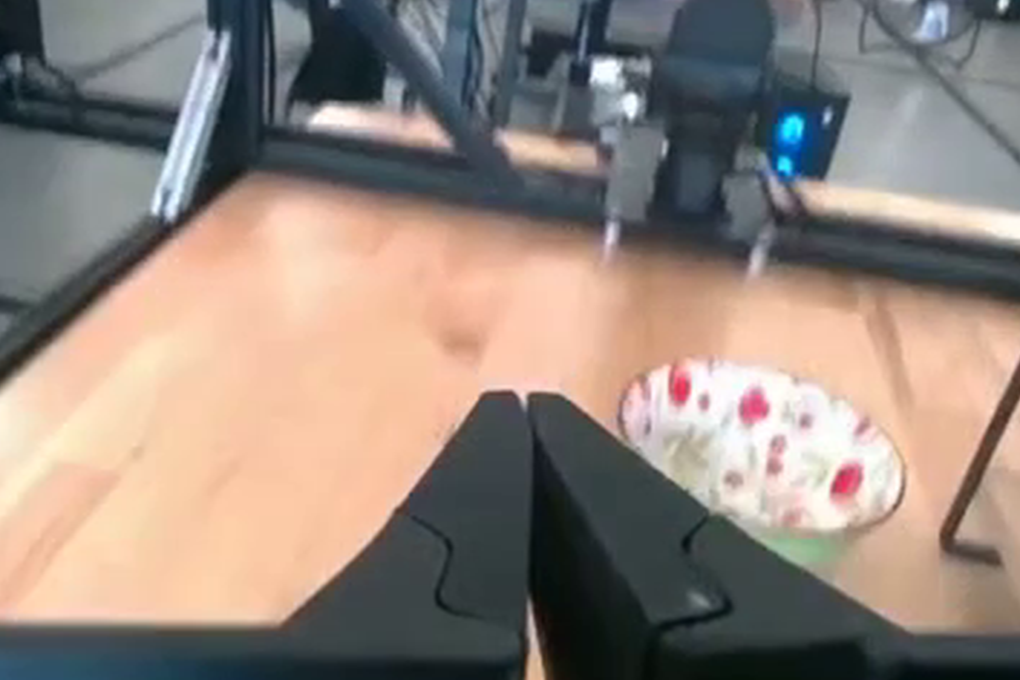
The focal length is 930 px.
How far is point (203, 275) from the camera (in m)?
0.616
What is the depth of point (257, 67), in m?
0.726
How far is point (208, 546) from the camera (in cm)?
38.9
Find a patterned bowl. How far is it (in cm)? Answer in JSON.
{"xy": [741, 430], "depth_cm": 45.5}
